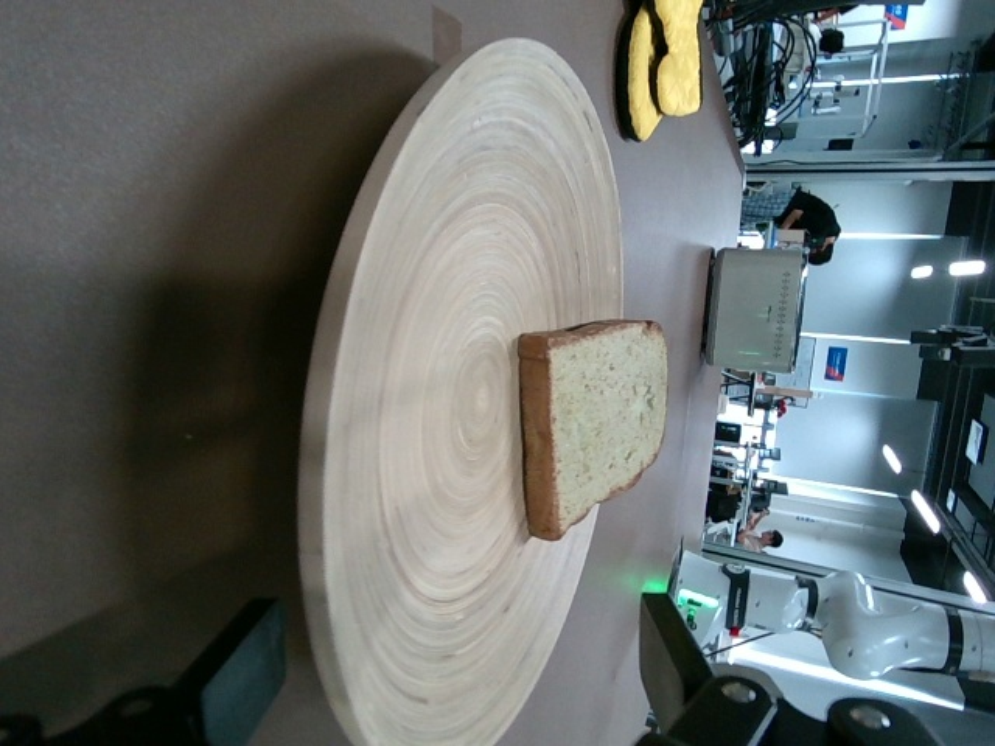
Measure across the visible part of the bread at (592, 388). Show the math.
Actual span ≈ 10.8 cm
Edge pixels: (591, 322), (596, 502)
Span in the image = √((596 − 591)² + (502 − 322)²) = 180 px
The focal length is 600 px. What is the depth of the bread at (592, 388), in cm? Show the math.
Distance from the camera = focal length × actual span / span in the image = 600 × 10.8 / 180 = 36.0 cm
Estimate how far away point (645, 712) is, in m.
1.126
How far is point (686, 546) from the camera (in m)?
1.432
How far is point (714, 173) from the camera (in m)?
1.113
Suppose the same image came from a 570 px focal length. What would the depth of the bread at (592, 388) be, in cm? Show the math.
Distance from the camera = focal length × actual span / span in the image = 570 × 10.8 / 180 = 34.2 cm
